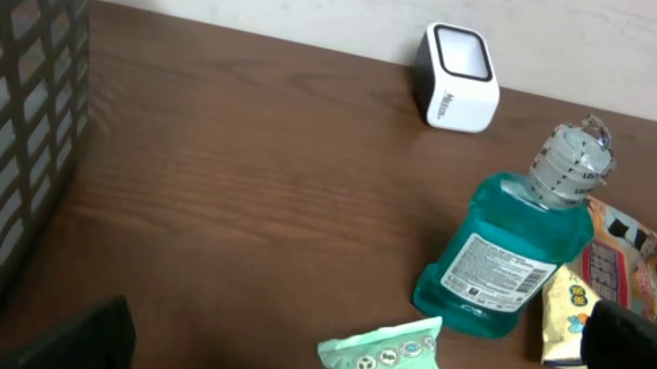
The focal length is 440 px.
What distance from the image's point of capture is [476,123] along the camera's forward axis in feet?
1.714

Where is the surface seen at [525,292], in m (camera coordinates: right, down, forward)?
(0.131, 0.072, 0.283)

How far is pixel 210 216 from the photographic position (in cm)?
35.4

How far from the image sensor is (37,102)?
23.3 centimetres

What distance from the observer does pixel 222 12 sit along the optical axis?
567mm

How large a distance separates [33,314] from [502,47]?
0.604 meters

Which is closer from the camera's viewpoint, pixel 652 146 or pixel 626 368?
pixel 626 368

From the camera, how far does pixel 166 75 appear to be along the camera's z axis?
1.554 feet

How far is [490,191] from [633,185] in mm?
412

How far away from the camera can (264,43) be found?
0.568 m

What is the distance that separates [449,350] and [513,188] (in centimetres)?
13.7

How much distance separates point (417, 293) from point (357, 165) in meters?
0.153

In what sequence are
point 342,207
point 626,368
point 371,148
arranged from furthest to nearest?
point 371,148 → point 342,207 → point 626,368

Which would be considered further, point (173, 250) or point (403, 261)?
point (403, 261)

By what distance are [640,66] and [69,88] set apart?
2.442 feet

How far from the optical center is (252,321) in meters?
0.300

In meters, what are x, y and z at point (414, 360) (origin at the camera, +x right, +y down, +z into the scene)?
(0.052, 0.105, 0.261)

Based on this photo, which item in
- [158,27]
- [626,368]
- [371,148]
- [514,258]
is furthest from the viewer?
[158,27]

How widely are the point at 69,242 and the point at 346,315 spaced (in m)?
0.195

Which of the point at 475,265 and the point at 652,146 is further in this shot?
the point at 652,146

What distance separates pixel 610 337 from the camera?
0.076 m

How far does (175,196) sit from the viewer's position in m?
0.361

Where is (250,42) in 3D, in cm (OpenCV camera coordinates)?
(-9.7, -18.0, 56.3)
